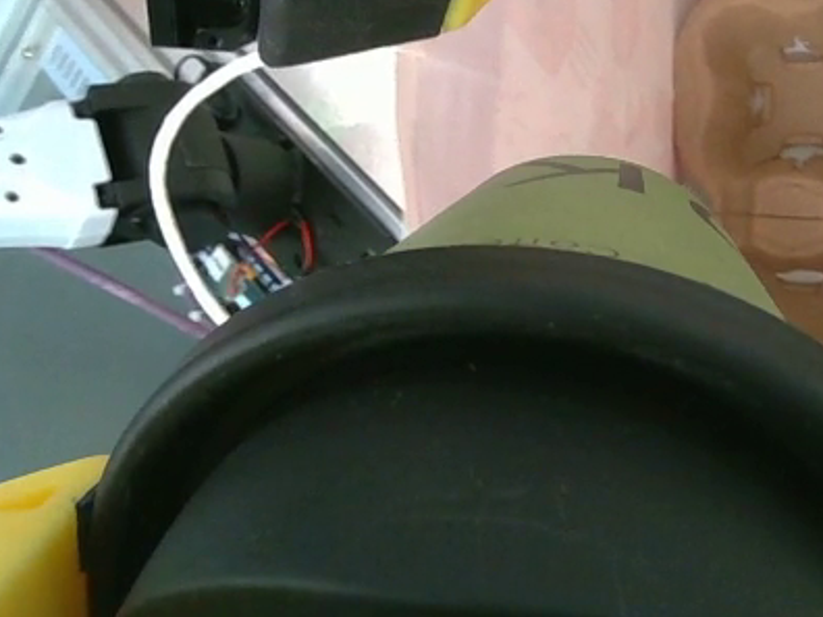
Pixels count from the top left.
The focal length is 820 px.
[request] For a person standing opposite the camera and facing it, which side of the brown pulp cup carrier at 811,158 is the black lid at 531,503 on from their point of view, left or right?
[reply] Right
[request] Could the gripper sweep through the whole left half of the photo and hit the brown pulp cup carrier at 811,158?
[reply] No
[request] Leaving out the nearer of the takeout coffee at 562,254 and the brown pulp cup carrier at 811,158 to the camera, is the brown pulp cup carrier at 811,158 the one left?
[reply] Yes
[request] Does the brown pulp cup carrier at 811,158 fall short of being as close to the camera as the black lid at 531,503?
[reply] Yes
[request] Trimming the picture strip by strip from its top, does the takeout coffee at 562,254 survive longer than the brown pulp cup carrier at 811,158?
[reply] Yes
